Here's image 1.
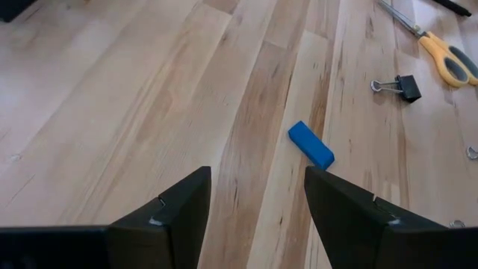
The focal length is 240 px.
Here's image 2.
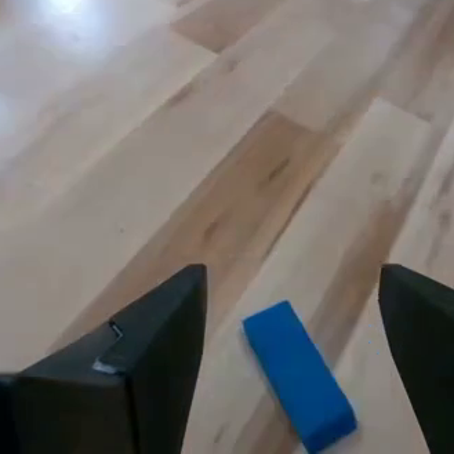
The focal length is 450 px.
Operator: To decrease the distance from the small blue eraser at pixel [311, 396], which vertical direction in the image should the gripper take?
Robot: Down
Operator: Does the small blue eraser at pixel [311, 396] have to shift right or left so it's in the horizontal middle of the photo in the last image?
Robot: Left
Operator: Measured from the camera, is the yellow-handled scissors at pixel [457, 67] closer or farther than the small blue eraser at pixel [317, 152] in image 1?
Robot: Farther
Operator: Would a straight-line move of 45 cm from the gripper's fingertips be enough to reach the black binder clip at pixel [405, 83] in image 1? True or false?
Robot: True
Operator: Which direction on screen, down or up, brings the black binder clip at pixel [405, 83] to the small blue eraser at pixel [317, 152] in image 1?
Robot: Down
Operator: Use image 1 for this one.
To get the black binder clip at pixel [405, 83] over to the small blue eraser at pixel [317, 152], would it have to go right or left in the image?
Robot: Left
